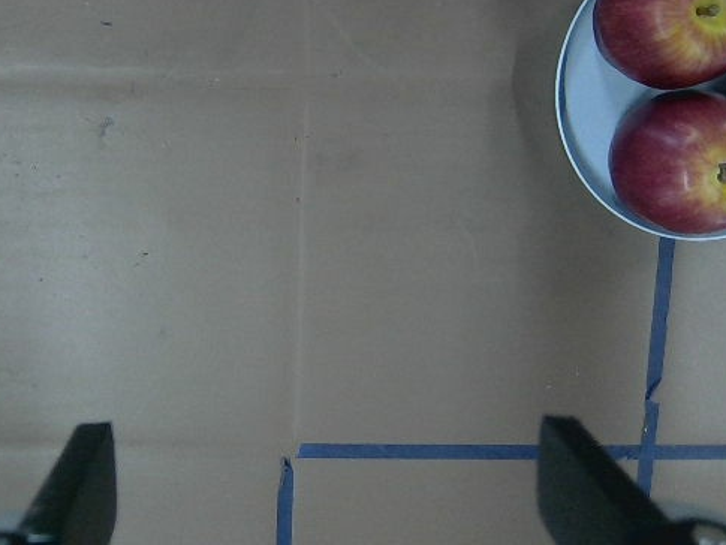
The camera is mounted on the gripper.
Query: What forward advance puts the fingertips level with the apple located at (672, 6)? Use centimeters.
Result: About 20.7 cm, forward only.
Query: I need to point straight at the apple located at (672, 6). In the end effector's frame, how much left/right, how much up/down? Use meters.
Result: Move the gripper 0.190 m to the right and 0.129 m up.
